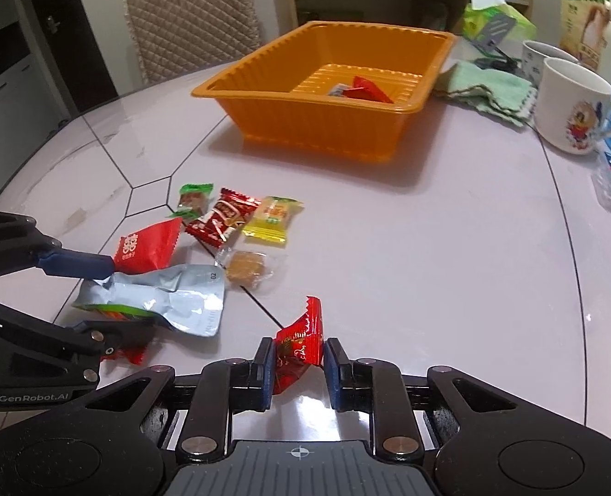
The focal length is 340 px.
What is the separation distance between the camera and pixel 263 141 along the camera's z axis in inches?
13.24

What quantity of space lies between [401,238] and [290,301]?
0.088m

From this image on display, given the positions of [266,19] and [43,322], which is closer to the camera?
[43,322]

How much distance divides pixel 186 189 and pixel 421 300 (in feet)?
0.671

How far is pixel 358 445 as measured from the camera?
0.056 m

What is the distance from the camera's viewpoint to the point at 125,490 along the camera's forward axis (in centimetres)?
3.9

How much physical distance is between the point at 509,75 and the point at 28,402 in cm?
53.4

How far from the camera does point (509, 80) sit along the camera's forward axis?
1.124 ft

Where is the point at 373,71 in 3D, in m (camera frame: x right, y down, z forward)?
(0.095, -0.246, 0.428)

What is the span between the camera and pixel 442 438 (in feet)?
0.223

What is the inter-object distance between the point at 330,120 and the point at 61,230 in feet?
0.965

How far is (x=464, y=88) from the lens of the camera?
331 mm

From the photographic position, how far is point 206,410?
66 mm

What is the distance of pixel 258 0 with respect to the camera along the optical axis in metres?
1.081

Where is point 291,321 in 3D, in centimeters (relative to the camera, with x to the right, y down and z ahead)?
(-0.8, 4.4, 20.3)

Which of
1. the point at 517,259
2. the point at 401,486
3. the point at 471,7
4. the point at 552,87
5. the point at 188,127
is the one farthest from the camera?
the point at 471,7

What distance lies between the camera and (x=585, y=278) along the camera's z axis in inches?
7.40

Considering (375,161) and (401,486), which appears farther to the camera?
(375,161)

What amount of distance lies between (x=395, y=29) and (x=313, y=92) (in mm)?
151

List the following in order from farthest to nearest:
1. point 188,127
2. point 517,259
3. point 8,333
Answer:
point 188,127 > point 517,259 > point 8,333

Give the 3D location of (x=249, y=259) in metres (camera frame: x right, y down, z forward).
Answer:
(-0.036, 0.008, 0.221)

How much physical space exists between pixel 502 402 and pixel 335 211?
0.669ft

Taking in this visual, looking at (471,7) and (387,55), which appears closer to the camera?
(387,55)
